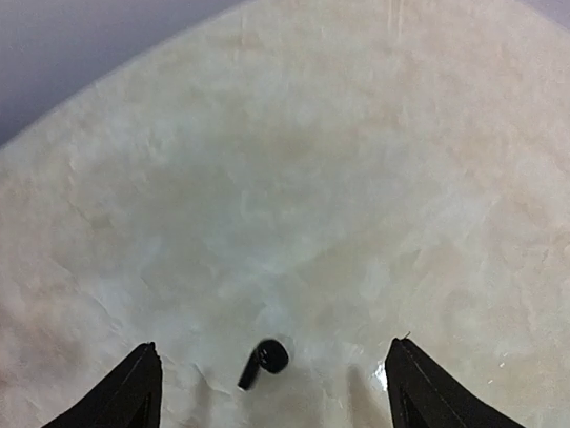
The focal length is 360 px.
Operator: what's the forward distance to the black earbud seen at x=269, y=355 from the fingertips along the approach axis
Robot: The fingertips would draw even with the black earbud seen at x=269, y=355 after a forward move of 4.9 cm.
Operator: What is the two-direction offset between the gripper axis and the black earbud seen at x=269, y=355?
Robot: Aligning the claw with the black earbud seen at x=269, y=355 in the gripper's own frame takes 0.1 cm left and 6.1 cm down.
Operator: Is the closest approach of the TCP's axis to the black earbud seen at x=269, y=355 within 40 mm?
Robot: No
